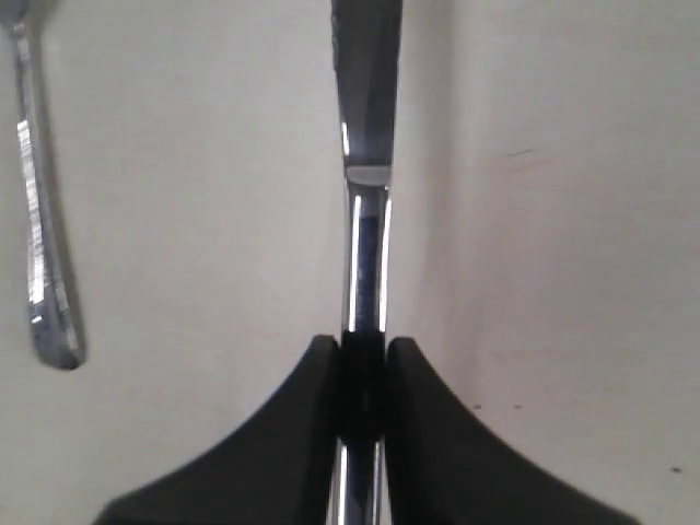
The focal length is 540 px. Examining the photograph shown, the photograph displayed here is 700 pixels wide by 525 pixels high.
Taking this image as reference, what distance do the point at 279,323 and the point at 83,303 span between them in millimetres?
81

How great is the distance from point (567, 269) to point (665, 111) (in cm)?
5.4

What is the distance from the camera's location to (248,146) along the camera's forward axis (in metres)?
0.185

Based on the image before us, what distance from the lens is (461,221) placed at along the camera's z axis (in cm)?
17.5

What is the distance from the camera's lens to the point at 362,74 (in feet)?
0.362

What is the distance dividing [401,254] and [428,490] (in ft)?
0.386

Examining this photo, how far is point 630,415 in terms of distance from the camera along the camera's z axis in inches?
6.98

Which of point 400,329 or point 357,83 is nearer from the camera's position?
point 357,83

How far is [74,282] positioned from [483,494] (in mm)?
195

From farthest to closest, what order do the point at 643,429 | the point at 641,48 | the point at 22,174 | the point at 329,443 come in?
the point at 22,174 > the point at 643,429 > the point at 641,48 > the point at 329,443

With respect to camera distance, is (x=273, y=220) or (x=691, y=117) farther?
(x=273, y=220)

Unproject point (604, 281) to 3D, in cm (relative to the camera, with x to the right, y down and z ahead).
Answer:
(8.0, 1.3, 17.0)

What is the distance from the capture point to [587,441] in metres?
0.182

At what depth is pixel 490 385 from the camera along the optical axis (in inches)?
7.31

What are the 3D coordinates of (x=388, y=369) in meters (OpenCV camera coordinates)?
(0.008, 0.025, 0.106)

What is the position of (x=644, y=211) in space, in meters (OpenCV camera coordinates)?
(0.089, -0.009, 0.164)

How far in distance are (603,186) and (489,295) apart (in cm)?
4.8

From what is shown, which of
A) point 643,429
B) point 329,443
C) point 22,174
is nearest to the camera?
point 329,443

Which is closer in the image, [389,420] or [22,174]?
[389,420]

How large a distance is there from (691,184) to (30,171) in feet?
0.742

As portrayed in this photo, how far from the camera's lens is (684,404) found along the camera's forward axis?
6.80 inches

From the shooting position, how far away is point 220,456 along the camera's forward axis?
69mm

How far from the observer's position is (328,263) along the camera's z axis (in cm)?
18.7
